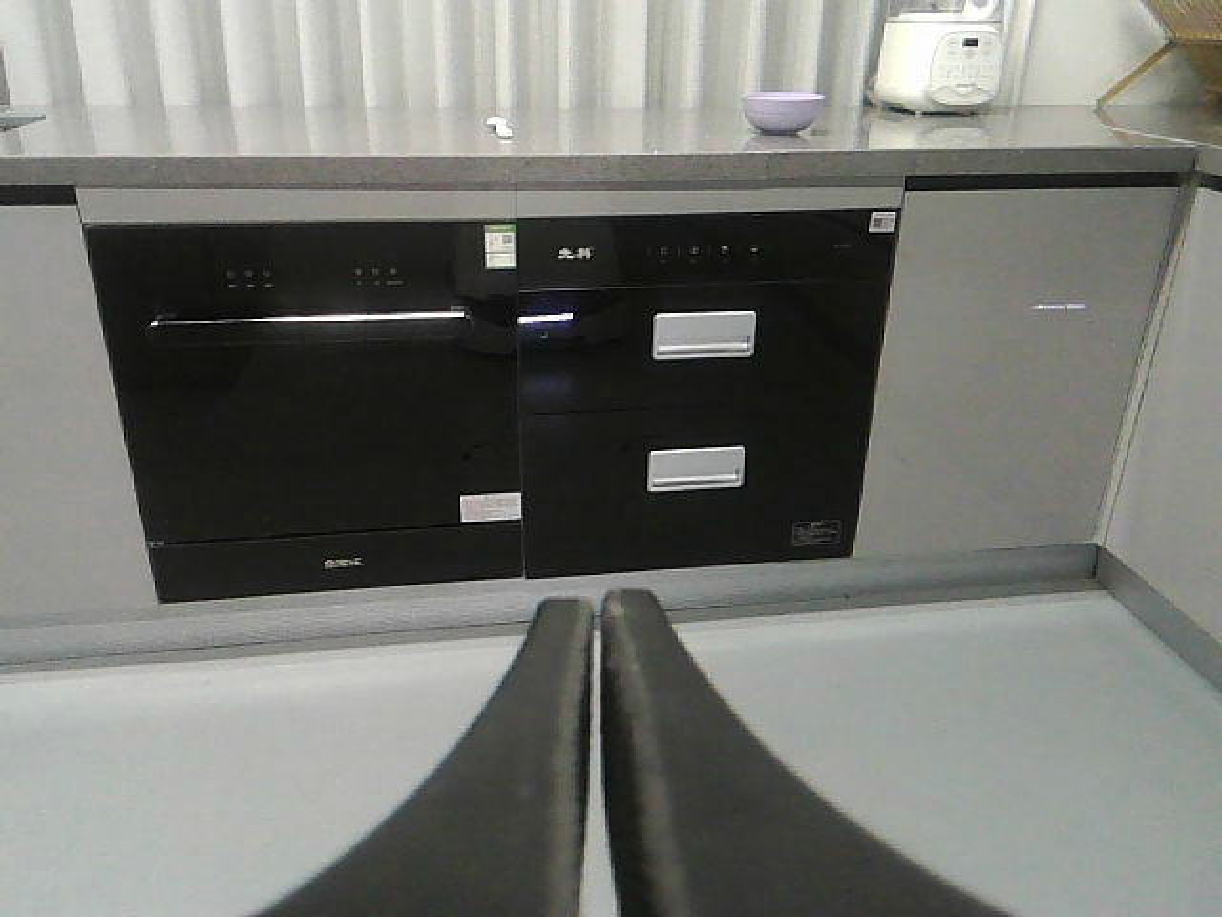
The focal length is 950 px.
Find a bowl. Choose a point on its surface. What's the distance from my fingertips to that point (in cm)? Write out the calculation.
Where the fingertips would meet: pixel (592, 657), depth ≈ 12.0 cm
Bowl: pixel (774, 113), depth ≈ 157.5 cm
Forward = object depth − fingertip depth = 157.5 − 12.0 = 145.5 cm
Right of the fingertips ≈ 30.3 cm
Down from the fingertips ≈ -53.7 cm
Distance = √(forward² + right² + down²) = √(145.5² + 30.3² + (-53.7)²) = 158.0 cm
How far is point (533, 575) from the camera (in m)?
1.631
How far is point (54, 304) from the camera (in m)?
1.302
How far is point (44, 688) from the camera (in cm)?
150.3
